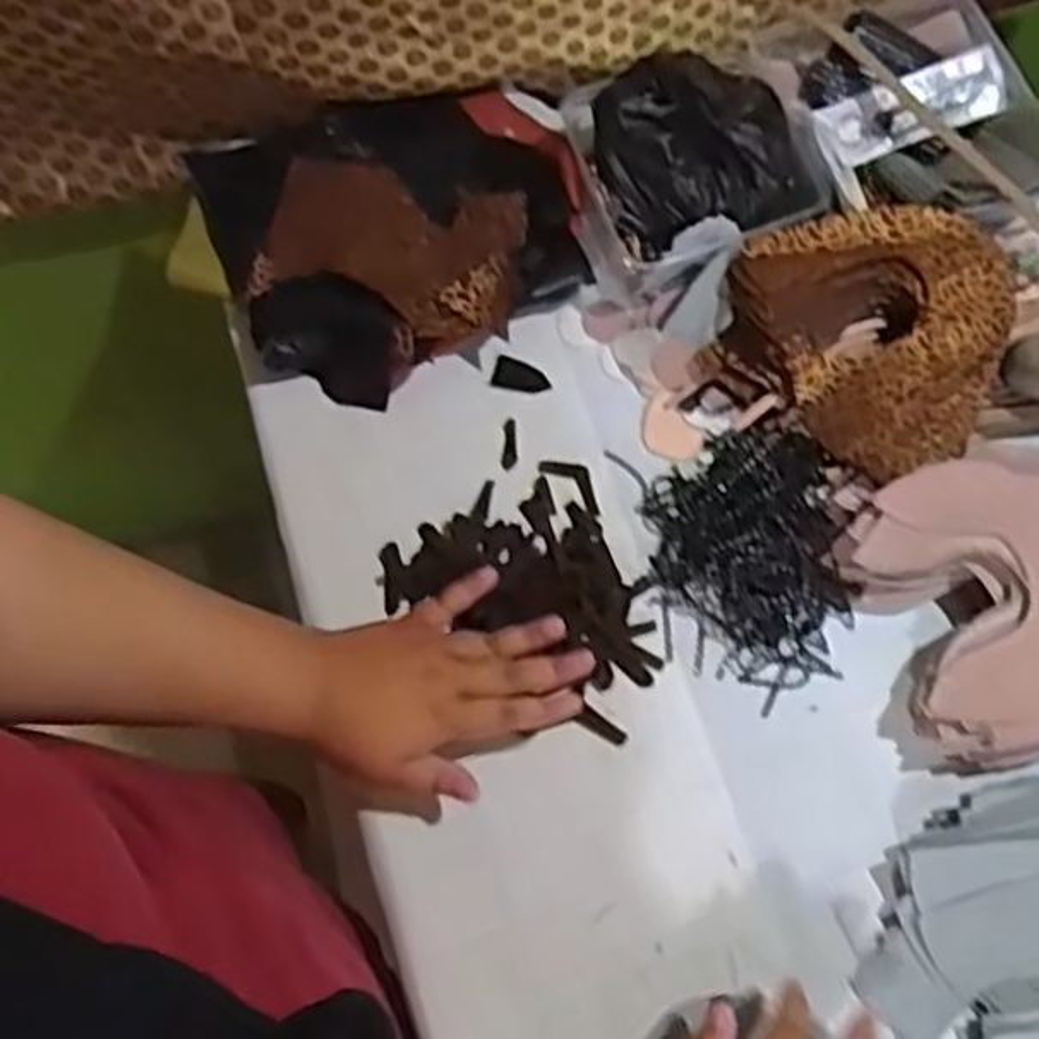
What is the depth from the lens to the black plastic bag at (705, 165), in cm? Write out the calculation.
Opposite edges: (596, 179), (787, 116)
Physical span across the view ≈ 14.4 cm
Span in the image = √((787 − 596)² + (179 − 116)²) = 201 px
Focal length ≈ 1020 px
Depth = focal length × physical span ÷ span in the image = 1020 × 14.4 ÷ 201 = 73.1 cm
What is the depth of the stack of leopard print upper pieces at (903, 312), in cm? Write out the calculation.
Opposite edges: (727, 272), (998, 372)
Physical span across the view ≈ 20.2 cm
Span in the image = √((998 − 727)² + (372 − 272)²) = 289 px
Depth = focal length × physical span ÷ span in the image = 1020 × 20.2 ÷ 289 = 71.3 cm
